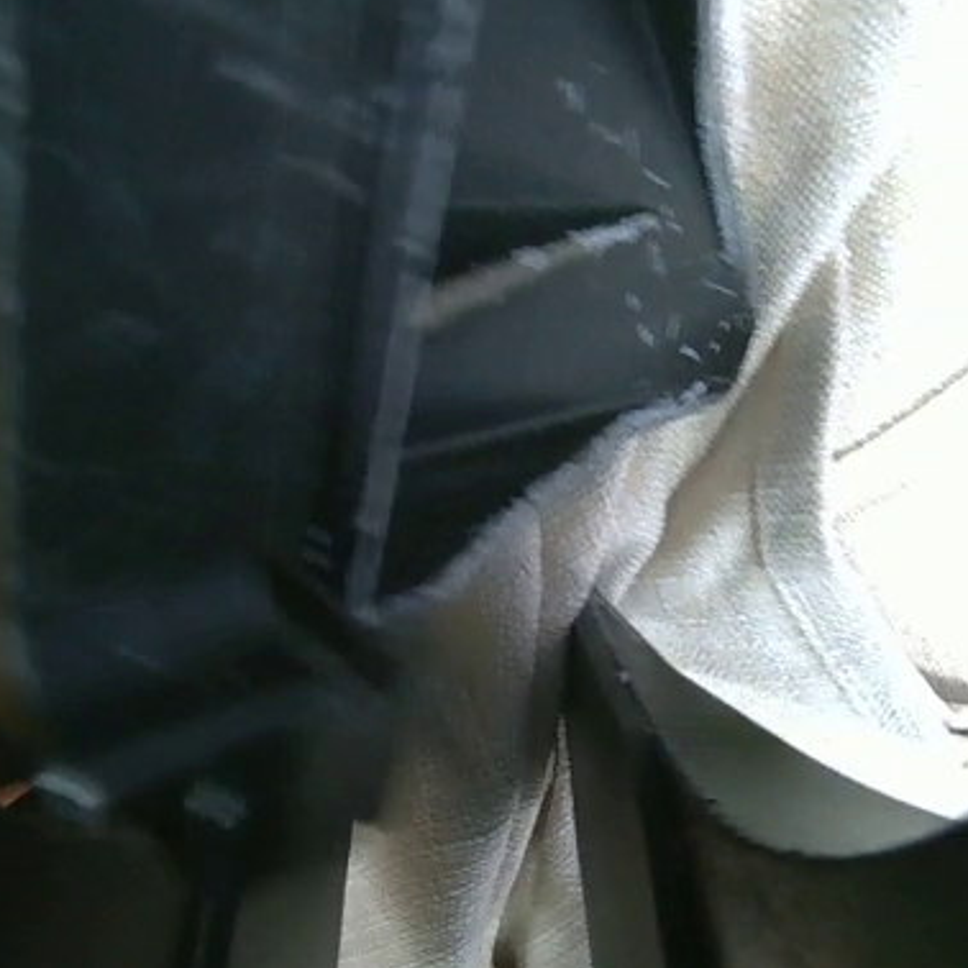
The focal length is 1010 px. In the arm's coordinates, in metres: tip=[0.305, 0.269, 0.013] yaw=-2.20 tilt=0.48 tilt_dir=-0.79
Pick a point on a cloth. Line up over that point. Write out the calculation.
Cloth: at (959, 541)
Going straight down, the gripper lands at: (461, 608)
Offset right in the image ~ 0.077 m
Offset up in the image ~ 0.007 m
Image right, in the arm's axes = (cos(yaw), sin(yaw)) = (cos(-2.20), sin(-2.20)) = (-0.589, -0.808)
Image up, in the arm's axes = (-sin(yaw), cos(yaw)) = (0.808, -0.589)
Move = offset right * image right + offset up * image up = 0.077 * (-0.589, -0.808) + 0.007 * (0.808, -0.589) = (-0.040, -0.066) m
Goal = tip + move = (0.305, 0.269) + (-0.040, -0.066) = (0.265, 0.203) m
Length of the move = sqrt((-0.040)**2 + (-0.066)**2) = 0.077 m
Lined up to begin with (within 0.02 m)? 0.077 >= 0.02, so no
